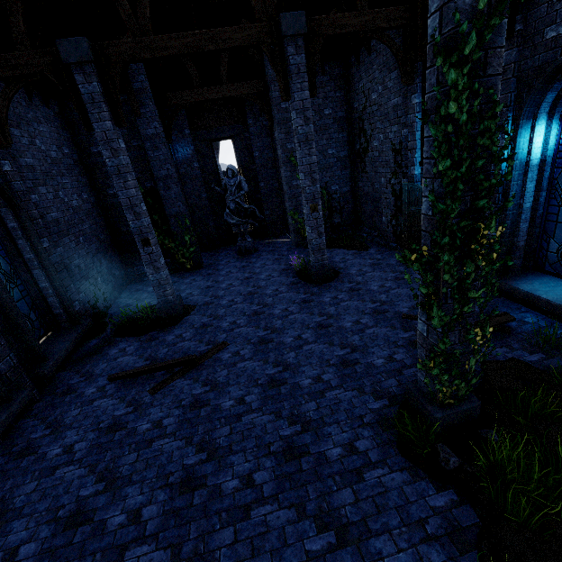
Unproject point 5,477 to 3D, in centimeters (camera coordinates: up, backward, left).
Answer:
(-317, -463, 442)

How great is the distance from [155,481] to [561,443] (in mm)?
5387

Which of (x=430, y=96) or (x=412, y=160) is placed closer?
(x=430, y=96)

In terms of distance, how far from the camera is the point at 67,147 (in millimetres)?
10348

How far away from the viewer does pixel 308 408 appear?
4.89 m

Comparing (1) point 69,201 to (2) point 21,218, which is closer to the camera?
(2) point 21,218

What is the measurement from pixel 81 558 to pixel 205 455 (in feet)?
5.55

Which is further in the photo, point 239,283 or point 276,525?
point 239,283

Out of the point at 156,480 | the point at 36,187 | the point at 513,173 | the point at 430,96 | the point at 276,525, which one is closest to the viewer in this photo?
the point at 430,96

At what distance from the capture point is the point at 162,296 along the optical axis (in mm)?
8744

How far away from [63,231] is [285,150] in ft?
28.2

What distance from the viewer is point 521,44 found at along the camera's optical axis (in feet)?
17.6

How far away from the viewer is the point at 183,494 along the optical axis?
12.8 feet

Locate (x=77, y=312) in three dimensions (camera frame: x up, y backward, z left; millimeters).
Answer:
(-919, -8508, 5981)

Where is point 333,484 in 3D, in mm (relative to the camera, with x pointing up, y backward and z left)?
(-2623, -3701, -682)

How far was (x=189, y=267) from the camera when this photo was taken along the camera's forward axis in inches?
513

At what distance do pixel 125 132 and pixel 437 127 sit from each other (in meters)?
12.0

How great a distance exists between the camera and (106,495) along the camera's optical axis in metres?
4.07

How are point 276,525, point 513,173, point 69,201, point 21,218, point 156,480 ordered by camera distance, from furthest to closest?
point 69,201, point 21,218, point 513,173, point 156,480, point 276,525

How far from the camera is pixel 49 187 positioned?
343 inches

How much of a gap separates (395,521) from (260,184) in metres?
14.6

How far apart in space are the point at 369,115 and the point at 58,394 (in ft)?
42.4

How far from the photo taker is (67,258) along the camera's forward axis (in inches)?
343
